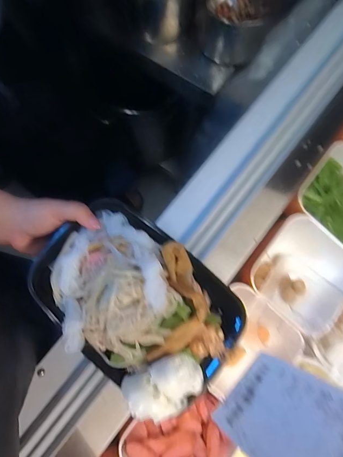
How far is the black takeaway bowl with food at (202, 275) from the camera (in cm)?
30.6
